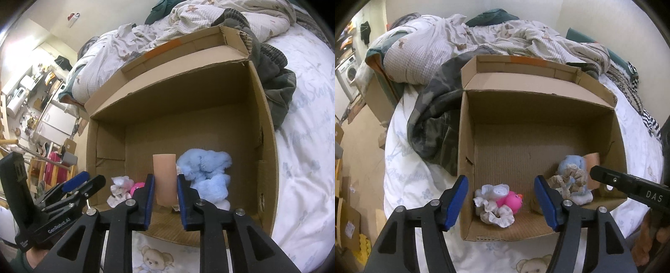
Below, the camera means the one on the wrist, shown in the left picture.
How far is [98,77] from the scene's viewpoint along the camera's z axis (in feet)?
1.301

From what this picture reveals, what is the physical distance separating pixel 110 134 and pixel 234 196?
0.881 ft

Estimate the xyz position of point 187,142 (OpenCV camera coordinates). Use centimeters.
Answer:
(3.6, -0.5, 22.4)

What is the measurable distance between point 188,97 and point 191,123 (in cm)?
6.1

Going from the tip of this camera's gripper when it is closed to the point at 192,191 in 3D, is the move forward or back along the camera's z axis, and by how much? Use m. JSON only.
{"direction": "back", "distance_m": 0.037}

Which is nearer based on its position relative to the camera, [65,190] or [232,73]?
[232,73]

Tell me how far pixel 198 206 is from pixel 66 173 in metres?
1.823

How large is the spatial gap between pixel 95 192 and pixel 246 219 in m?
0.166

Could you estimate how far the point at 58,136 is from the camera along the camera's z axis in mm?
1821

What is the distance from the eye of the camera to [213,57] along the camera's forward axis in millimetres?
125

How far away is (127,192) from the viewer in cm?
23.3

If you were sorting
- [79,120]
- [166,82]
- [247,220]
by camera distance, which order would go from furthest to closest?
[79,120] → [166,82] → [247,220]

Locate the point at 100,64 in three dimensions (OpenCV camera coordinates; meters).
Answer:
(-0.283, -0.346, 0.420)

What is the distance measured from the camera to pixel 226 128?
19.1cm

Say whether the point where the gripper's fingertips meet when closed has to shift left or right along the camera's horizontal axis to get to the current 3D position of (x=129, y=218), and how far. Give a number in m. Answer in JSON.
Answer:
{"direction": "left", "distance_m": 0.024}

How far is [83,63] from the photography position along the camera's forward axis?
48.9 centimetres

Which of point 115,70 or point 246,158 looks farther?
point 115,70

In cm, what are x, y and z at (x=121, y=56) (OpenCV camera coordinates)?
(-20.9, -41.0, 45.9)

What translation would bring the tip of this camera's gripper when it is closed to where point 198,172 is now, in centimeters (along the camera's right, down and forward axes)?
(4.3, 0.1, 4.3)

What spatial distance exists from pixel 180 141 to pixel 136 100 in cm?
10.5

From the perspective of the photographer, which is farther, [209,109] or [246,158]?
[209,109]

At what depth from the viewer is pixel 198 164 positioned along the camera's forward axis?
166 mm

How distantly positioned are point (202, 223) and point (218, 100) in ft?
0.569

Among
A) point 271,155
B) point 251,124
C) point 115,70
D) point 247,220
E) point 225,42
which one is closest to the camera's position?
point 247,220

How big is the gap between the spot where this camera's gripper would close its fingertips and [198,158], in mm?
57

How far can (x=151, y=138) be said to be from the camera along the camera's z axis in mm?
267

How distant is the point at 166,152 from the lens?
0.242 metres
